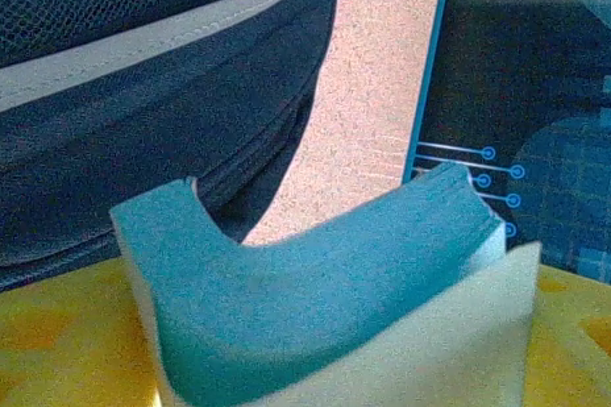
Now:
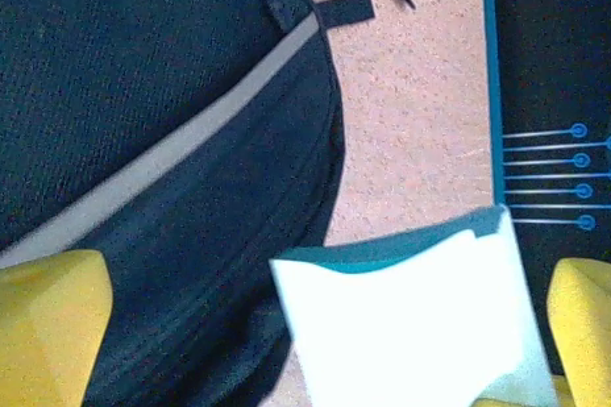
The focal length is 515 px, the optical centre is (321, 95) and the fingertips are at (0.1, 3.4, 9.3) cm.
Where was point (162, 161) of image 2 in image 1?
[186, 33]
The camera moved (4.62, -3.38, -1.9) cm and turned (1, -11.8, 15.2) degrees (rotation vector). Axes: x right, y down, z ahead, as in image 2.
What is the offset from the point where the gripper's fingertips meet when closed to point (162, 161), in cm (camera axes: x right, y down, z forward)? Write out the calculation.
In image 1: (186, 33)
Lens distortion: small
Without the rotation = (186, 33) rotated by (-1, 11.8, -15.2) degrees = (284, 66)
Shift in x = 284 - 162 = 122 px
Pixels from centre = 284 - 321 = -37 px
Depth = (focal length * move right - pixels from centre * move ahead) / shift = (515 * 4.62 - (-37) * (-1.9)) / 122 = (2379.3 - 70.3) / 122 = 2309 / 122 = 18.9 cm
Right of the camera = (x - centre x) * depth / focal length = (162 - 321) * 18.9 / 515 = -5.8 cm
Down from the camera = (y - centre y) * depth / focal length = (161 - 95) * 18.9 / 515 = 2.4 cm
Offset = (right, down, depth) - fingertips = (-5.8, 2.4, 18.9) - (0.1, 3.4, 9.3) = (-5.9, -1.0, 9.6) cm
If I closed now, would that point be between the fingertips? no
